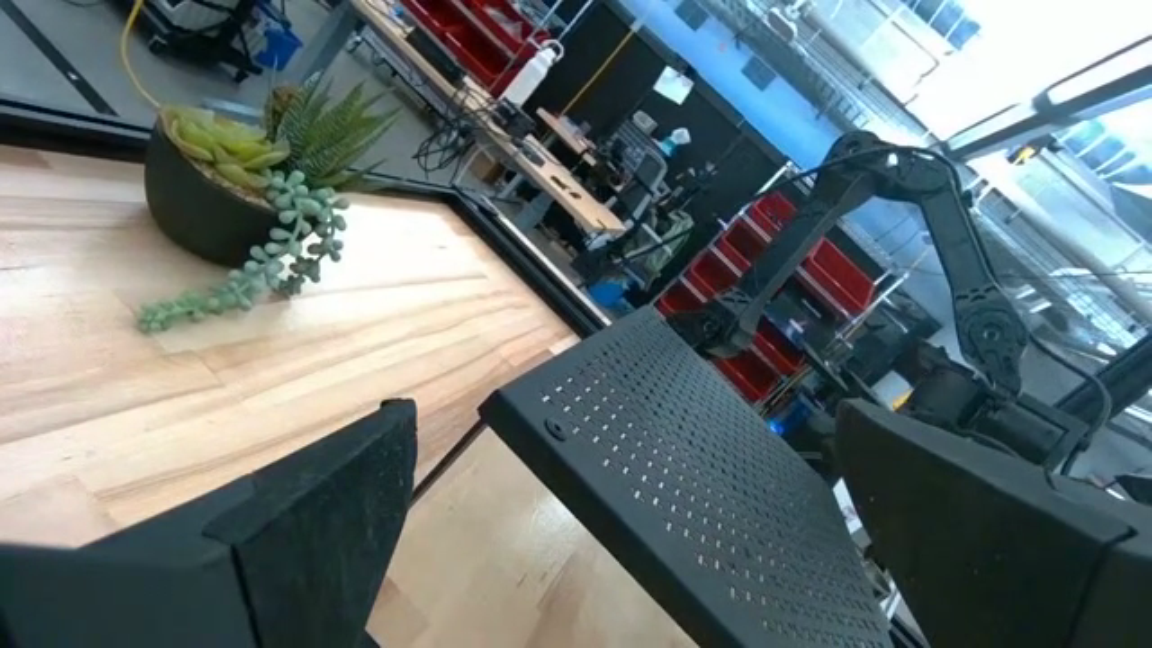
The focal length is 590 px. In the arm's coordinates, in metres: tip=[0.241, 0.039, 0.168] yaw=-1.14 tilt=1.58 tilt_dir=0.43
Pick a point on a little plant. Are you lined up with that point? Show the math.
Little plant: pixel (236, 180)
Going straight down, the gripper lands: below the image
Error right in the image ≈ -0.165 m
Error up in the image ≈ 0.235 m
Image right, in the arm's axes = (cos(yaw), sin(yaw)) = (cos(-1.14), sin(-1.14)) = (0.418, -0.909)
Image up, in the arm's axes = (-sin(yaw), cos(yaw)) = (0.909, 0.418)
Move = error right · image right + error up · image up = -0.165 · (0.418, -0.909) + 0.235 · (0.909, 0.418) = (0.145, 0.248) m
Goal = tip + move = (0.241, 0.039) + (0.145, 0.248) = (0.386, 0.287) m
Distance to move = √(0.145² + 0.248²) = 0.287 m
Lined up (within 0.02 m)? 0.287 ≥ 0.02, so no
